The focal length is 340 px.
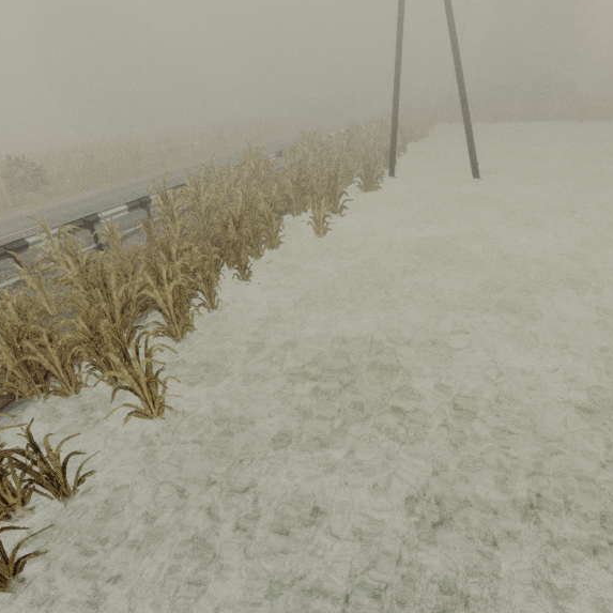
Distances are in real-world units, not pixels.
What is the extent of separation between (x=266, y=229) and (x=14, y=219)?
10.8 meters

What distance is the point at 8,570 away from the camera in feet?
10.6

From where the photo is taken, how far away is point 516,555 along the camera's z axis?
3205mm

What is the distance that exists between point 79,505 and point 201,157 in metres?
26.4

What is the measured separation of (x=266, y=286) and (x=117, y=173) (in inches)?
752

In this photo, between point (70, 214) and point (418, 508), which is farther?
point (70, 214)

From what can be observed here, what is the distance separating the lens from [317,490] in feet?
12.9

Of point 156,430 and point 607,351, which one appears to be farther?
point 607,351

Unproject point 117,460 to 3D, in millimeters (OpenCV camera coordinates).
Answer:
(-2463, 2018, 4514)

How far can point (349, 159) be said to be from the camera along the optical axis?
14.7 meters

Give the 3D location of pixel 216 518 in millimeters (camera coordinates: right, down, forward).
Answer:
(-987, 2346, 3769)

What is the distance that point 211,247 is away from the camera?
756 centimetres

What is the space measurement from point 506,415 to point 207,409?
429cm

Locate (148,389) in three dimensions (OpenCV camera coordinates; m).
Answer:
(-2.01, 1.07, 4.43)

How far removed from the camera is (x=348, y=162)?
1468 centimetres

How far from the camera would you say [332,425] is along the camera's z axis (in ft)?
15.5

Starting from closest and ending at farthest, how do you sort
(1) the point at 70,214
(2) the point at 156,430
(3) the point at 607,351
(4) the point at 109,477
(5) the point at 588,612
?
(5) the point at 588,612
(4) the point at 109,477
(2) the point at 156,430
(3) the point at 607,351
(1) the point at 70,214

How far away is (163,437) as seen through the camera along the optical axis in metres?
4.78

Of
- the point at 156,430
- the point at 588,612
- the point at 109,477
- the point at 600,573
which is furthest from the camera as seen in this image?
the point at 156,430

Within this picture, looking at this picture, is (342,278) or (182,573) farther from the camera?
(342,278)

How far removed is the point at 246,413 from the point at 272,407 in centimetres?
38
